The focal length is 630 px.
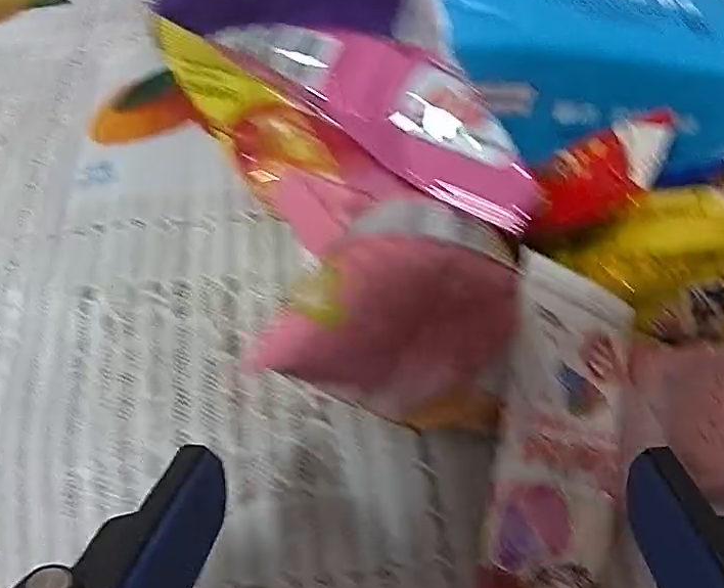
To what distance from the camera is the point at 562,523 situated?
12.7 centimetres

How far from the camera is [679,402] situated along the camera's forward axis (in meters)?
0.149

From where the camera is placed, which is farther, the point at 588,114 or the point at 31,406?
the point at 588,114

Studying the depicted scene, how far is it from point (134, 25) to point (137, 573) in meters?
0.273

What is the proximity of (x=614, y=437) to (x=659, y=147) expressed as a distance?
4.01 inches

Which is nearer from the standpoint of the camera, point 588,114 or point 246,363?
point 246,363

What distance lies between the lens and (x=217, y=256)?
0.652 feet

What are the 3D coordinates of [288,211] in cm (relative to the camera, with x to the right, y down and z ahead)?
(-1.8, -2.1, 15.6)

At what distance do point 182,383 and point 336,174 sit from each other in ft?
0.243

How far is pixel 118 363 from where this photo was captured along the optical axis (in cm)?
17.4

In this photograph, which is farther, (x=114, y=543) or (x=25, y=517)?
(x=25, y=517)

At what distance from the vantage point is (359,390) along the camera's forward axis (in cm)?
13.3

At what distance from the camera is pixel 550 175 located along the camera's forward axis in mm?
175

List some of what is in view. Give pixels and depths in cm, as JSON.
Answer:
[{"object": "long pink-and-white snack wrapper", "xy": [546, 500], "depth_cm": 12.9}]

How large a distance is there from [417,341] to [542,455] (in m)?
0.038

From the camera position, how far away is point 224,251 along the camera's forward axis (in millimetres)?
200

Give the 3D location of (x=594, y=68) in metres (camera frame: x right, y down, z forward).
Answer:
(0.079, -0.079, 0.197)

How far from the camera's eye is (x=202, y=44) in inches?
5.93
